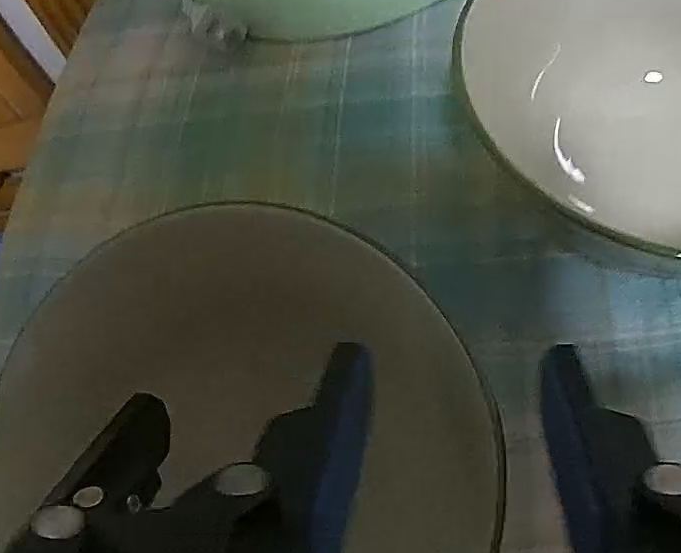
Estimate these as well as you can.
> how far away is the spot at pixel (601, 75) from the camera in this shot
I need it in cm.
Around 18.0 centimeters
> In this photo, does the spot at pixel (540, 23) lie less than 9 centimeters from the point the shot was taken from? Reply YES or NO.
NO
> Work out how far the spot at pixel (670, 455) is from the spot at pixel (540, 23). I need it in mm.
Around 137 millimeters
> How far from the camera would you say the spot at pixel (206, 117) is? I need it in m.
Around 0.259 meters
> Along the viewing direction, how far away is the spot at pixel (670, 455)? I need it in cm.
Around 15.8 centimeters
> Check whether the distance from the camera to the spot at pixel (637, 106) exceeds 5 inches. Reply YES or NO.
YES
